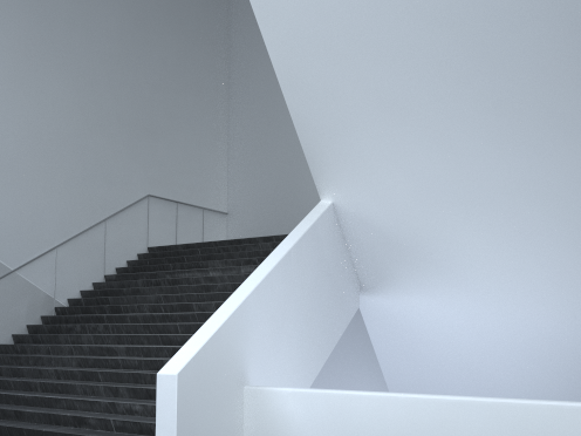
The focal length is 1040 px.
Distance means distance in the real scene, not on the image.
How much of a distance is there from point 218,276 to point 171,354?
3247mm

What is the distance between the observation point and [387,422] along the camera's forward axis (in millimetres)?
10445

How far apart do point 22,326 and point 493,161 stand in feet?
30.2

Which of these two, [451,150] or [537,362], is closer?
[451,150]

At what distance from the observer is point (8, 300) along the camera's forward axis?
1763cm

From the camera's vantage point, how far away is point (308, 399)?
11.2 meters

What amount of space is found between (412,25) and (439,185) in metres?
2.75

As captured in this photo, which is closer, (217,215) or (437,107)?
(437,107)

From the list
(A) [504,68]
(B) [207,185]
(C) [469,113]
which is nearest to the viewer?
(A) [504,68]

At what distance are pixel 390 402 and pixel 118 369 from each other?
5.37m

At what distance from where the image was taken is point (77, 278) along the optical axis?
63.7ft

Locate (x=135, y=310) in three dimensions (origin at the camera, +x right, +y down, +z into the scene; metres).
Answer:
(-2.59, 1.53, 17.22)

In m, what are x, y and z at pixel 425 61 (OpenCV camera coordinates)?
(1.54, -1.80, 12.01)

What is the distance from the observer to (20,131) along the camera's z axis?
59.4 ft

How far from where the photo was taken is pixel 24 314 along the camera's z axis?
18.0m

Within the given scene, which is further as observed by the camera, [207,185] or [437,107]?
[207,185]

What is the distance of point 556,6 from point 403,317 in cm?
787

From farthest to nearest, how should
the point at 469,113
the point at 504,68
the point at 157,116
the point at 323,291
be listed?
the point at 157,116 → the point at 323,291 → the point at 469,113 → the point at 504,68

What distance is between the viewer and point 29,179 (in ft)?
60.0

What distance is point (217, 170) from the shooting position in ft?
80.0

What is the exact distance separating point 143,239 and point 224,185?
12.3ft

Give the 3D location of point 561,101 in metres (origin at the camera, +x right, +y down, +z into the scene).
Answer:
(2.86, -1.24, 11.22)

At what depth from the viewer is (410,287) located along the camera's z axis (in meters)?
16.3
